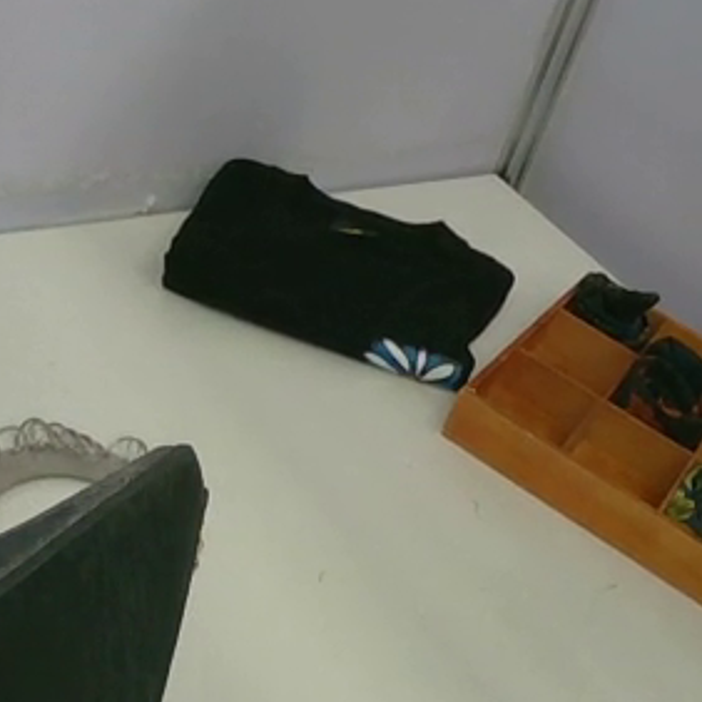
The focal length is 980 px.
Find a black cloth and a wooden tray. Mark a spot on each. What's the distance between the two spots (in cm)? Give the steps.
Black cloth: at (364, 285), depth ≈ 82.9 cm
Wooden tray: at (546, 397), depth ≈ 80.0 cm
Difference in the image plane ≈ 17.9 cm
Depth difference = 82.9 − 80.0 = 2.9 cm
Distance = √(difference in the image plane² + depth difference²) = √(17.9² + 2.9²) = 18.1 cm
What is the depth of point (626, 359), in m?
0.844
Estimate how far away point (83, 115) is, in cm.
77.6
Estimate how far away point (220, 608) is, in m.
0.571
